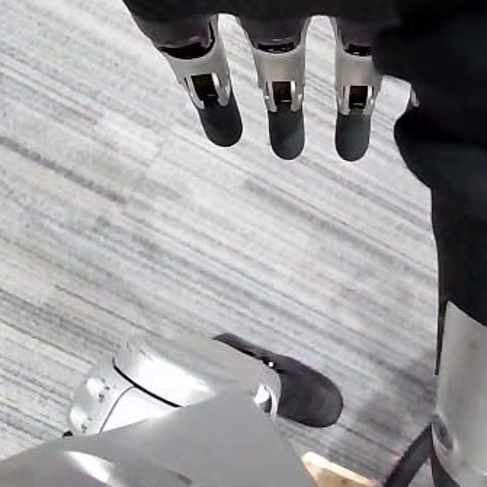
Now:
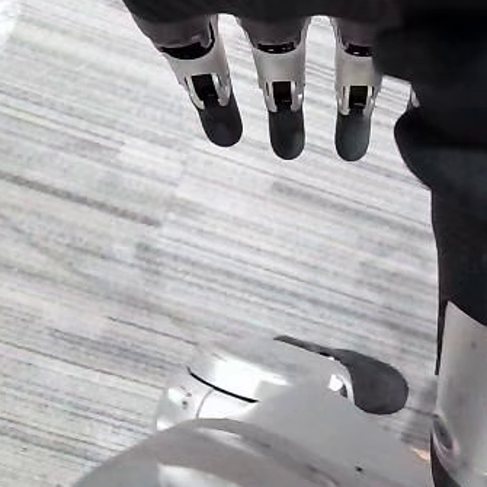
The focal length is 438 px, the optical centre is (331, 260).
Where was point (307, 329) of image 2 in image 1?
[254, 330]
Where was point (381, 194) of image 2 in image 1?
[351, 209]
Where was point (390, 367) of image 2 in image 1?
[328, 380]
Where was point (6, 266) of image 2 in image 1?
out of view
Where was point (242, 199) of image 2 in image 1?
[211, 191]
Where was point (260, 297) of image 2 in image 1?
[212, 291]
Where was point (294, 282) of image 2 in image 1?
[249, 282]
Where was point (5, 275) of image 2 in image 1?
out of view
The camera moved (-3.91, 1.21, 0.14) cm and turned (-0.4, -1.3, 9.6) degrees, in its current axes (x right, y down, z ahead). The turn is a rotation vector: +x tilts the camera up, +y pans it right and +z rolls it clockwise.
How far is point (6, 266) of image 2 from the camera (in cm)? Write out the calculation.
Same point in image 1: out of view, so can't triangulate
Depth by eye ≈ 53.5 cm
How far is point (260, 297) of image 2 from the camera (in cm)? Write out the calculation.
Same point in image 1: (212, 291)
Lens distortion: small
Corrected for the turn = (212, 291) rotated by (0.4, 1.3, -9.6) degrees = (229, 306)
Shift in x = 229 − 260 = -31 px
Pixels from centre = 229 − 331 = -102 px
Depth = (focal length × move right − pixels from centre × move ahead) ÷ shift = (438 × (-3.91) − (-102) × 0.14) ÷ (-31) = (-1712.58 − (-14.28)) ÷ (-31) = -1698.3 ÷ (-31) = 54.8 cm
